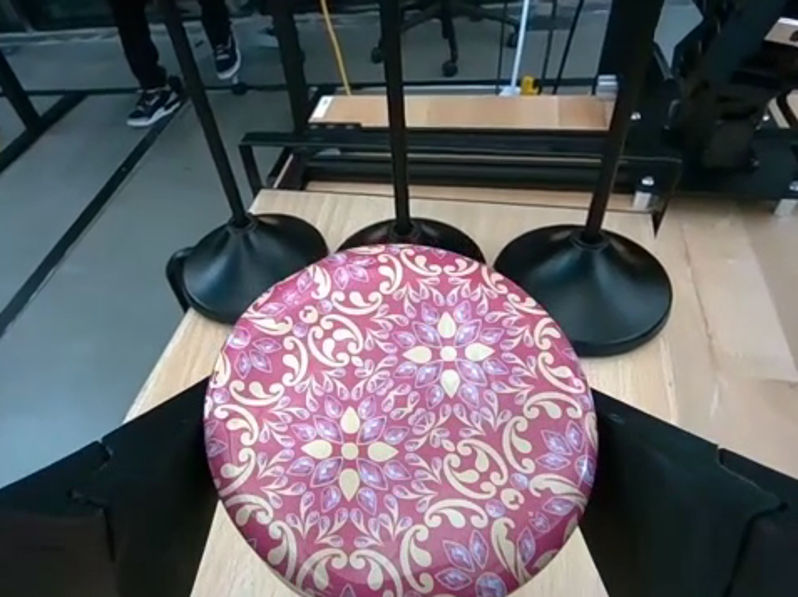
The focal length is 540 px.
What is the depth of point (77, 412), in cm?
144.6
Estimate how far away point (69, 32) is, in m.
3.266
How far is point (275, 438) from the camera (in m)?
0.083
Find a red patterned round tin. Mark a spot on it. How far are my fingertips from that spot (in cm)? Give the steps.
Where the fingertips would meet: at (388, 401), depth ≈ 11.0 cm
Red patterned round tin: at (402, 417), depth ≈ 8.5 cm
Forward = object depth - fingertip depth = 8.5 - 11.0 = -2.5 cm
Right of the fingertips ≈ 0.0 cm
Down from the fingertips ≈ -0.2 cm
Straight-line distance = √(forward² + right² + down²) = √((-2.5)² + 0.0² + (-0.2)²) = 2.5 cm
